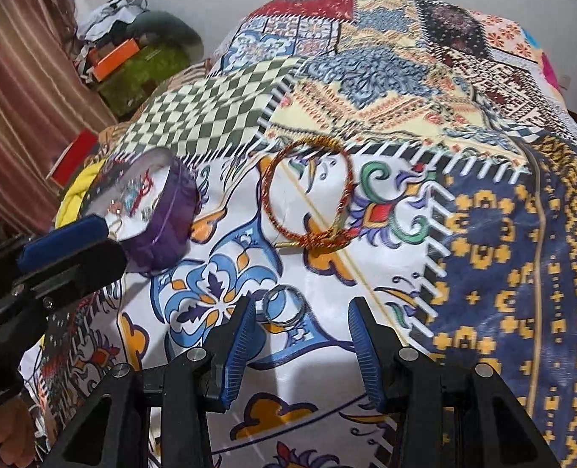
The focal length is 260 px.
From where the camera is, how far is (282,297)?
132 millimetres

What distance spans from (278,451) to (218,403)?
0.057 meters

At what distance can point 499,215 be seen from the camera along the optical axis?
0.100m

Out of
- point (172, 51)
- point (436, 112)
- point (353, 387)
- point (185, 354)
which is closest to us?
point (185, 354)

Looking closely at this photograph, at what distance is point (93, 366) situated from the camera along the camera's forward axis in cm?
12.3

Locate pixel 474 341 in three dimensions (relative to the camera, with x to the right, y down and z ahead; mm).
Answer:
(89, 51, 95)

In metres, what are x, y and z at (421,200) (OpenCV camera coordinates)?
(0.068, -0.018, 0.121)

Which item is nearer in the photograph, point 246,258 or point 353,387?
point 353,387

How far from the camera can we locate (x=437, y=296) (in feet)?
0.355

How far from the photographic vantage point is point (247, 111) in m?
0.179

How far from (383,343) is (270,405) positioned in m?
0.061

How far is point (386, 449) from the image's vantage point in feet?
0.258

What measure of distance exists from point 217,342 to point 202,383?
0.74 inches

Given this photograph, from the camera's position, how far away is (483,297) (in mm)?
100

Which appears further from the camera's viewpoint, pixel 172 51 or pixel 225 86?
pixel 172 51

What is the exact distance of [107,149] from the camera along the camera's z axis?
69.8cm

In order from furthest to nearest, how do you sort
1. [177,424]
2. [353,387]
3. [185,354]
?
[353,387]
[185,354]
[177,424]

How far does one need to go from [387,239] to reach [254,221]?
74mm

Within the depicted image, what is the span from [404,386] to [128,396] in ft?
0.264

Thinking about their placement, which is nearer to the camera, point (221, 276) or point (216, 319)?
point (216, 319)

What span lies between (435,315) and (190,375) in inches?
4.26

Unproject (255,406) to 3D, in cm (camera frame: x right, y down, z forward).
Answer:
(-1.6, 7.9, 10.1)

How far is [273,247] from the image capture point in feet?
0.467
